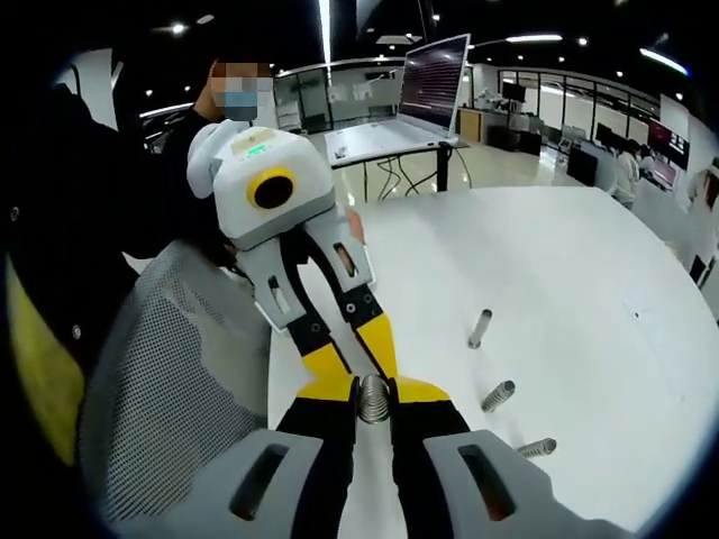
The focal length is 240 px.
Compute the depth of point x=379, y=463 in camera coordinates. Roughly is fine. about 170 mm
Compute the depth of point x=274, y=335 in camera coordinates. Roughly is fine. about 292 mm
Compute the depth of point x=531, y=134 in camera coordinates. Roughly is fine. about 3198 mm
